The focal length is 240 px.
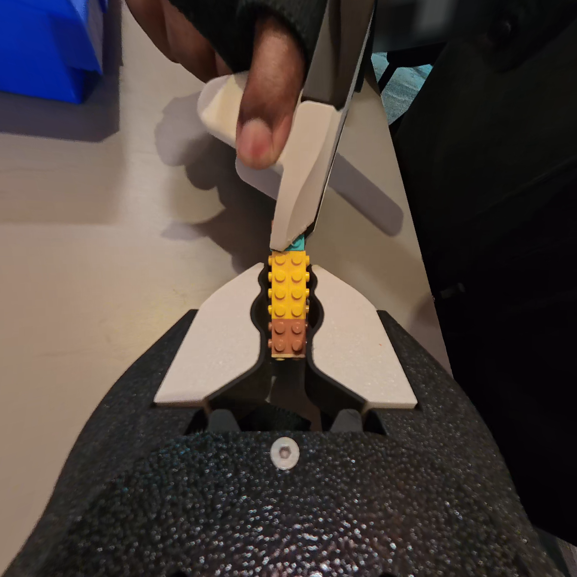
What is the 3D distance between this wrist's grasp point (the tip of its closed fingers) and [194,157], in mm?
114

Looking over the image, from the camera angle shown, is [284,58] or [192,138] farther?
[192,138]

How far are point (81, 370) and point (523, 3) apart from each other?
0.259 metres

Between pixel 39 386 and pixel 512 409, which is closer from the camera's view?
pixel 39 386

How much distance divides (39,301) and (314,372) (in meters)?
0.140

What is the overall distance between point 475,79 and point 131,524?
0.293 meters

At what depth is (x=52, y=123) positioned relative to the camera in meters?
0.151

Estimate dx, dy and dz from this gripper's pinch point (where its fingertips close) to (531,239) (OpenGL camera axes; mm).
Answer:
(153, 19, -10)

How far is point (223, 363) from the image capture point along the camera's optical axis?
2.81 inches

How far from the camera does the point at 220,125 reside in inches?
3.83

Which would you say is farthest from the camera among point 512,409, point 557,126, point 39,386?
point 512,409

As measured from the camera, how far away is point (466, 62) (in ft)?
0.613

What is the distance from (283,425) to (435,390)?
3.84 inches

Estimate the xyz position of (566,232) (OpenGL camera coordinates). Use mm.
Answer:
(160, 32, -140)

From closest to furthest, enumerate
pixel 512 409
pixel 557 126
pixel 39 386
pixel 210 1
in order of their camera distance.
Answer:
1. pixel 210 1
2. pixel 39 386
3. pixel 557 126
4. pixel 512 409

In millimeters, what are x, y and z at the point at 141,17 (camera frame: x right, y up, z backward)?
(-66, 122, -109)

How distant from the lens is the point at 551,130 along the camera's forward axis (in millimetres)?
145

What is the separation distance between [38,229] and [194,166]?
9.8 centimetres

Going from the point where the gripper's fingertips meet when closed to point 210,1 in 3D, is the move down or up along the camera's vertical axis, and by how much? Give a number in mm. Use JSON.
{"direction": "up", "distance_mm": 80}

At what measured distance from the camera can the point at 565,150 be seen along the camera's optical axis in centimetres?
13.9

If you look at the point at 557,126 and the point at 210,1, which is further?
the point at 557,126

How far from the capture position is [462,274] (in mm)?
188

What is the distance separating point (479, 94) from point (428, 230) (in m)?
0.100

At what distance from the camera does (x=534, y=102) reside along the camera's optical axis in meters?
0.151

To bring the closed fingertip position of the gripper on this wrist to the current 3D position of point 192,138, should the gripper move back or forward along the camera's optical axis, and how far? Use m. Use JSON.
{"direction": "forward", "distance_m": 0.040}

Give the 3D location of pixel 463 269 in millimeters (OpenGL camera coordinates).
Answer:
(135, 15, -187)

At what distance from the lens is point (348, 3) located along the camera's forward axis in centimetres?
7.5
